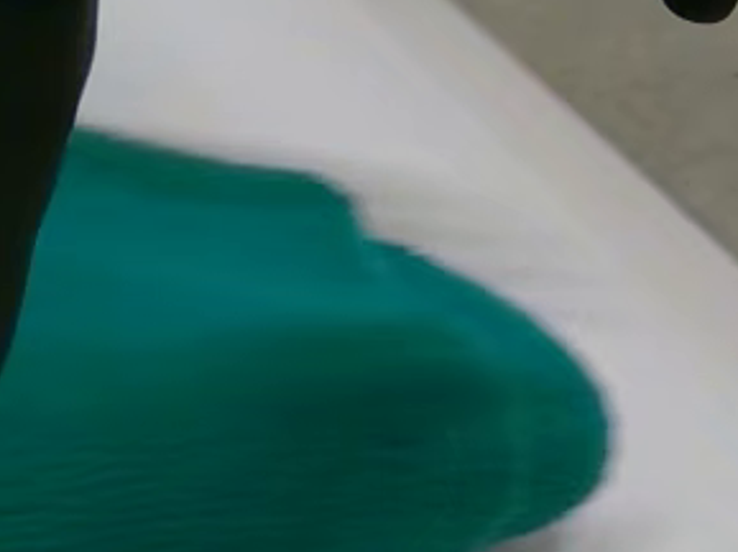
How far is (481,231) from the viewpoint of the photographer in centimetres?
48.8

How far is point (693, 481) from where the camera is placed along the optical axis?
0.38m

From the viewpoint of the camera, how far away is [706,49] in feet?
2.32

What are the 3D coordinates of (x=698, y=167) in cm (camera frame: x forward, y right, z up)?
(71.0, 23.7, 7.9)

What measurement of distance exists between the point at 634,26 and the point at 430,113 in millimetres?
240

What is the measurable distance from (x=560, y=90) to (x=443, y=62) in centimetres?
13.4

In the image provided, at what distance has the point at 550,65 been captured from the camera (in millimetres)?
806

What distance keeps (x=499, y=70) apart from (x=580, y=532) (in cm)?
51.6

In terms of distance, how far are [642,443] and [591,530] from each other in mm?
76

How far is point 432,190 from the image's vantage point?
1.652ft

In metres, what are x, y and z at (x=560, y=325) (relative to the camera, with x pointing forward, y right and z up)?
(0.444, 0.086, -0.022)

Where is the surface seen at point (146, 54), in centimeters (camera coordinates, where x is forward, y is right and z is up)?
(46.9, -9.5, 9.5)

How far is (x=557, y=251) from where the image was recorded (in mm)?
516

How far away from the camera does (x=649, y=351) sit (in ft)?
1.54

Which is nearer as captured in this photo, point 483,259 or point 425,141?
point 483,259

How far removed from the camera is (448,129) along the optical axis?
1.949 ft

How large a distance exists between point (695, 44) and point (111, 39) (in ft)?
1.41

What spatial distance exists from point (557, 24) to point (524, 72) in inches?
1.78

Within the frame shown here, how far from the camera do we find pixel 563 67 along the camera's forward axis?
798 millimetres
